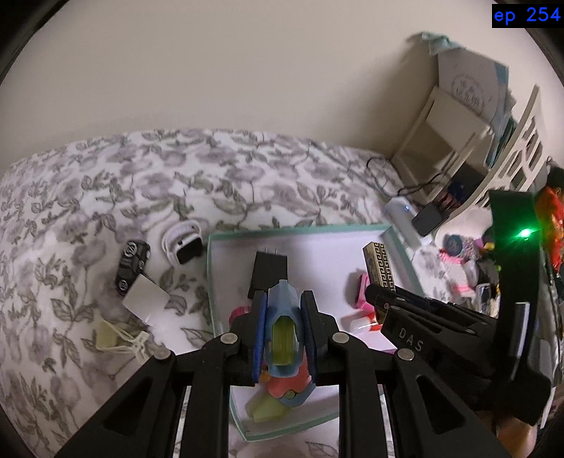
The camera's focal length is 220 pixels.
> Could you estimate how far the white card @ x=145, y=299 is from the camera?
The white card @ x=145, y=299 sits 18.8 cm from the camera.
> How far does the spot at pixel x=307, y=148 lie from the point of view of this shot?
The spot at pixel x=307, y=148 sits 45.5 cm from the camera.
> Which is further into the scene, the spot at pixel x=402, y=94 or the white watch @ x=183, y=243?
Of the pair the spot at pixel x=402, y=94 and the white watch @ x=183, y=243, the one farther out is the spot at pixel x=402, y=94.
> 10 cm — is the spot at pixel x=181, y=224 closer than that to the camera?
No.
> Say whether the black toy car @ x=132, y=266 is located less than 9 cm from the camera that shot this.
No.
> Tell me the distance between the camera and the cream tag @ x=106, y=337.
Relative to the camera, the cream tag @ x=106, y=337 sits at a depth of 17.1 cm.
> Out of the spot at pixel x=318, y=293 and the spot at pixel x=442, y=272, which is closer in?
In the depth comparison of the spot at pixel x=318, y=293 and the spot at pixel x=442, y=272, the closer one is the spot at pixel x=318, y=293.
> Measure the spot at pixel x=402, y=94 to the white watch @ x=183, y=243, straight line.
distance from the spot at pixel x=402, y=94 to the white watch @ x=183, y=243 is roughly 62.6 cm
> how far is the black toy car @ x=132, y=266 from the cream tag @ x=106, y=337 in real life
The distance of the cream tag @ x=106, y=337 from the black toy car @ x=132, y=266 is about 9.4 cm.
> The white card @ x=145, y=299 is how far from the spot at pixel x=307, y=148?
The spot at pixel x=307, y=148 and the white card @ x=145, y=299 sit about 43.0 cm from each other.
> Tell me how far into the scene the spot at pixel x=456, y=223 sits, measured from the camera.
In this image, the depth of the spot at pixel x=456, y=223 is roughly 37.3 cm.
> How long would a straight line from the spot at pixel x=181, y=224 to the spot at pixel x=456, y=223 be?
The spot at pixel x=456, y=223 lies at a distance from the spot at pixel x=181, y=224 of about 54.0 cm.
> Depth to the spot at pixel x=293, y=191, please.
In camera coordinates, the spot at pixel x=293, y=191 has a depth of 36.0 cm.
